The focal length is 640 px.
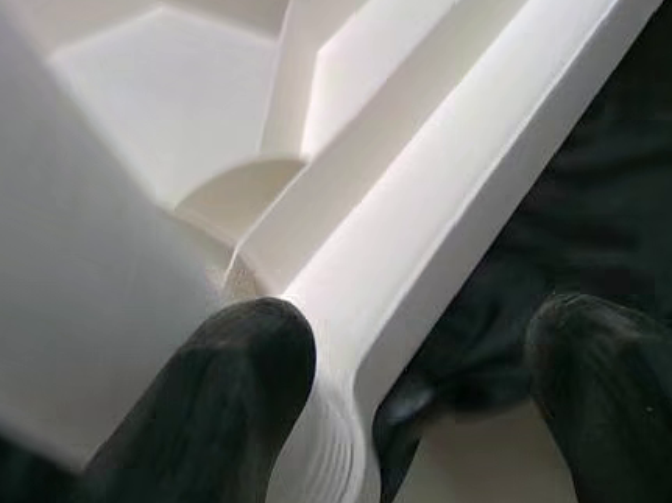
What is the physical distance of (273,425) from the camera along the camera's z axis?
3.16 inches

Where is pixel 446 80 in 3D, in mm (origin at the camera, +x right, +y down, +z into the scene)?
(32, -49, 185)

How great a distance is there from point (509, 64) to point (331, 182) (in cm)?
6.4

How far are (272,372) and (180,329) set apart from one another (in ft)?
0.06

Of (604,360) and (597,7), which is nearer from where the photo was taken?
(604,360)

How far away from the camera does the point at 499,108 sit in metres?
0.17

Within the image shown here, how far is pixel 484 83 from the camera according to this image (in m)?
0.18

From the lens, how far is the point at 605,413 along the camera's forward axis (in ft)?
0.23

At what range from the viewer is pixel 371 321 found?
0.473ft

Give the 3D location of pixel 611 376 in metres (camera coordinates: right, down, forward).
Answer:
(0.032, 0.014, 0.071)

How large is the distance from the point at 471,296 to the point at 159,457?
13.3cm

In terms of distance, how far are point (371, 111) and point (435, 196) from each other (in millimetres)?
35

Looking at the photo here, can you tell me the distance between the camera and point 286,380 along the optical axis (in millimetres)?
87

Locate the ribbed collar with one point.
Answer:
(317, 499)

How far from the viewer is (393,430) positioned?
16.8cm

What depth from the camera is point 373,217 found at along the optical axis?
162mm

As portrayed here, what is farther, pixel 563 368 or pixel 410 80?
pixel 410 80
